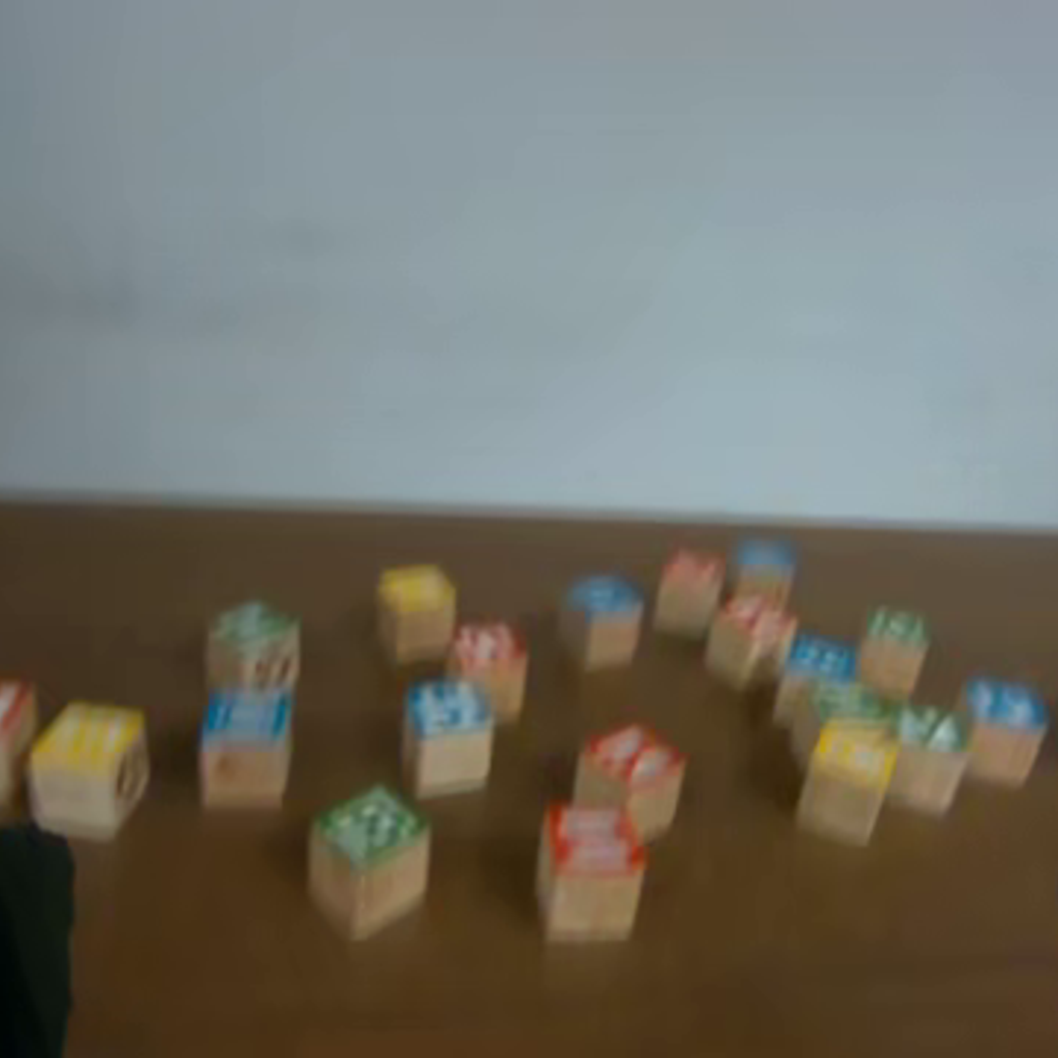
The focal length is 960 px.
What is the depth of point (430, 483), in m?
0.641
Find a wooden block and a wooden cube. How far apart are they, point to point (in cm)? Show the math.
Wooden block: pixel (89, 768), depth ≈ 33.9 cm
Wooden cube: pixel (371, 836), depth ≈ 32.1 cm
Gap across the image ≈ 10.5 cm
Depth gap = 33.9 - 32.1 = 1.8 cm
Straight-line distance = sqrt(gap across the image^2 + depth gap^2) = sqrt(10.5^2 + 1.8^2) = 10.7 cm
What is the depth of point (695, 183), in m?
0.574
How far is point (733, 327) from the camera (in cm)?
61.7
